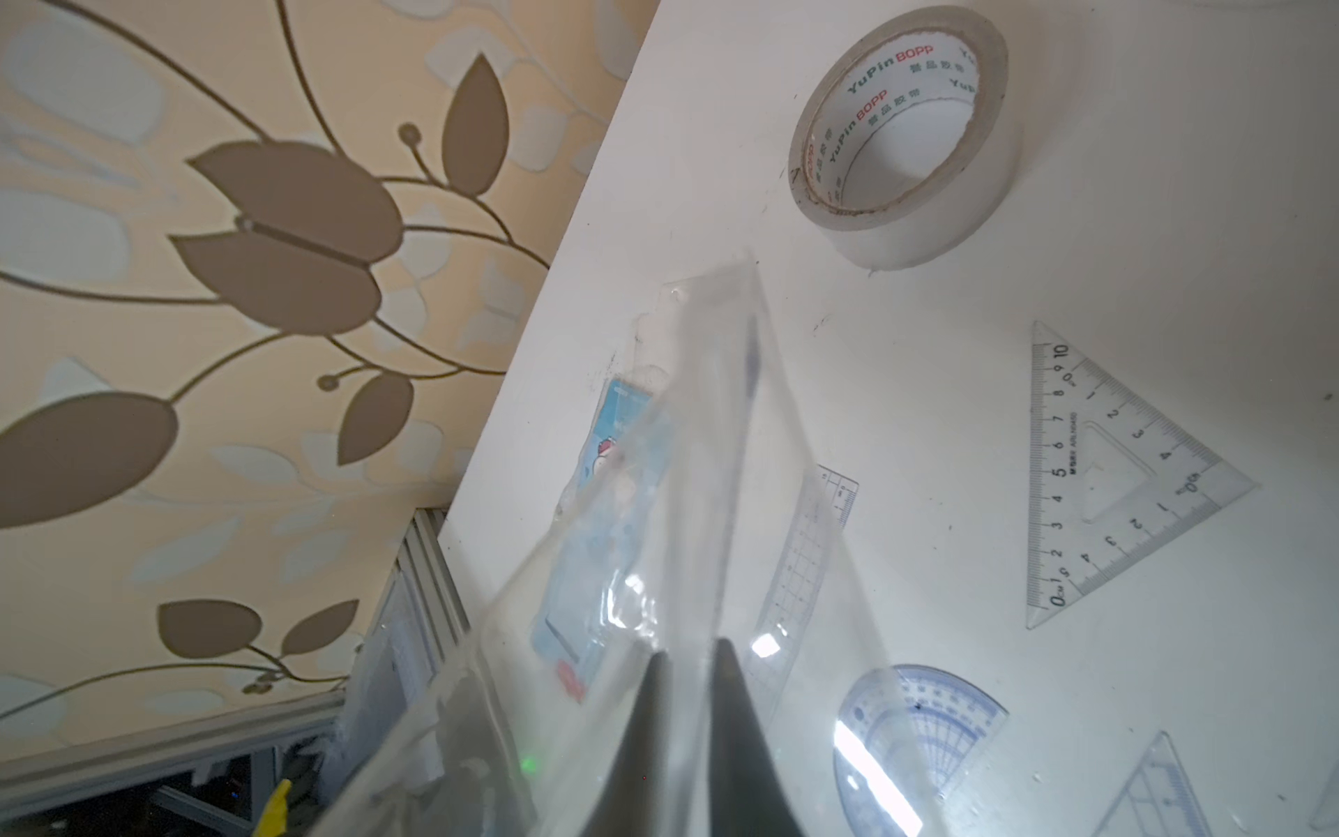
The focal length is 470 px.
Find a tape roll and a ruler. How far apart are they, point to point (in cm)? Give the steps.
Tape roll: at (899, 176), depth ≈ 24.5 cm
Ruler: at (1127, 480), depth ≈ 17.5 cm
Gap in the image plane ≈ 14.8 cm
Depth gap = 24.5 − 17.5 = 7.0 cm
Distance = √(gap in the image plane² + depth gap²) = √(14.8² + 7.0²) = 16.4 cm
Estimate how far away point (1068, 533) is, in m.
0.18
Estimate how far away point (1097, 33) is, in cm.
20.3
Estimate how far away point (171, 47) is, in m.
0.32
